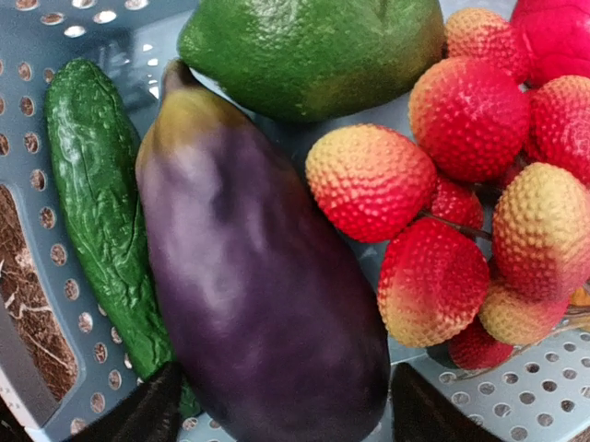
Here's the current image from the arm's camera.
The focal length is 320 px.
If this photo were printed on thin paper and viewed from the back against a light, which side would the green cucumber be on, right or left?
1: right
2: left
1: right
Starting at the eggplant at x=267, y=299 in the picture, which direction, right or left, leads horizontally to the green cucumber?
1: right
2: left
2: left
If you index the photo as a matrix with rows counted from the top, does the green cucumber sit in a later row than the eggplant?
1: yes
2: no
2: no
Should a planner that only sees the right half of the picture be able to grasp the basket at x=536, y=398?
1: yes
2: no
1: yes
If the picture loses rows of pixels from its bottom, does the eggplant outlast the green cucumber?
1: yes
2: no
2: no
